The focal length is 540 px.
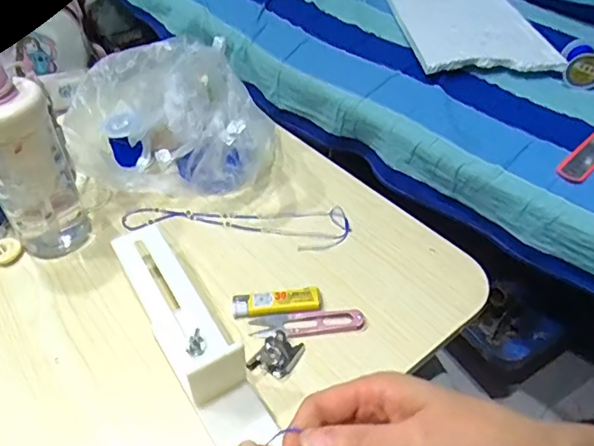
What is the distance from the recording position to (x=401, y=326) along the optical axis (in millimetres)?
491

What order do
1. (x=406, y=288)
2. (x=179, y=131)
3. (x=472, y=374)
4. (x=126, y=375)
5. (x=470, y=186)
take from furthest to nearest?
(x=472, y=374)
(x=470, y=186)
(x=179, y=131)
(x=406, y=288)
(x=126, y=375)

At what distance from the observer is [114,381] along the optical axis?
0.45 m

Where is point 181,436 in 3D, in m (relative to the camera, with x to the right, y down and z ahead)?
(-0.090, 0.166, 0.417)

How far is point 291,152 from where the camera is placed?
0.68 meters

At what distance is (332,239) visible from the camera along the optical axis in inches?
22.33

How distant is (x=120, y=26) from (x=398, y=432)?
1609 millimetres

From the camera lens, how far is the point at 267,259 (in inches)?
21.79

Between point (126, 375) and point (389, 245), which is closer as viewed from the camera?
point (126, 375)

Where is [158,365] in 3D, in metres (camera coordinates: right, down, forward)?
(-0.118, 0.122, 0.456)

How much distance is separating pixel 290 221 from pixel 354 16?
1.891 ft

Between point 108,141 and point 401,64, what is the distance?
497 millimetres

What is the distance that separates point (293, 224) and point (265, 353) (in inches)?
6.67

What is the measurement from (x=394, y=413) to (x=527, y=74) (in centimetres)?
71.5

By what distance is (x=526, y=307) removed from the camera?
2.927ft

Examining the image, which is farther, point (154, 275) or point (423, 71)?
point (423, 71)

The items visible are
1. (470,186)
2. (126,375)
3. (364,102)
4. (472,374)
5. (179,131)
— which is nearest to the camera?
(126,375)

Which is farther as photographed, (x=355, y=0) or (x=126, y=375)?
(x=355, y=0)

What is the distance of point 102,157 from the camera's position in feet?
1.93

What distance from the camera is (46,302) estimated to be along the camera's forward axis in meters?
0.51

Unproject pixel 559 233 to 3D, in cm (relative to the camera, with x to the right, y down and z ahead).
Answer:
(32.3, 1.3, 65.9)

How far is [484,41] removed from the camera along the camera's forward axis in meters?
0.89

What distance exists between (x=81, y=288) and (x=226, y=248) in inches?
5.79
